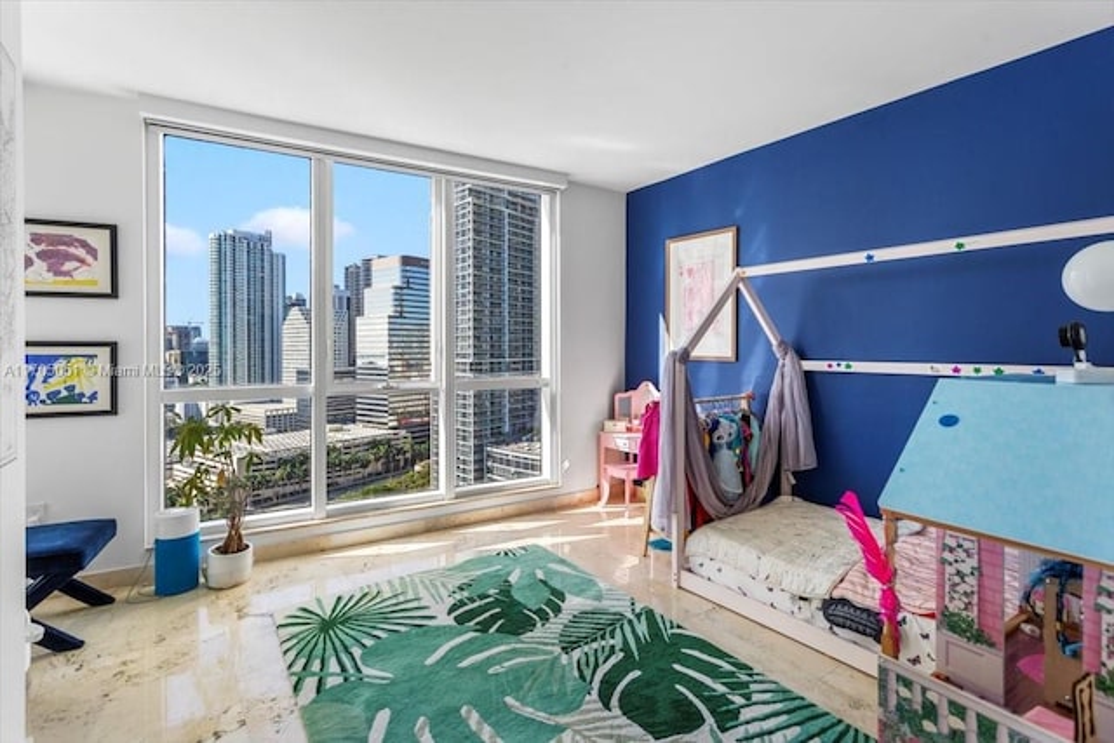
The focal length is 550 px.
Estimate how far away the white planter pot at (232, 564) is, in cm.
303.7
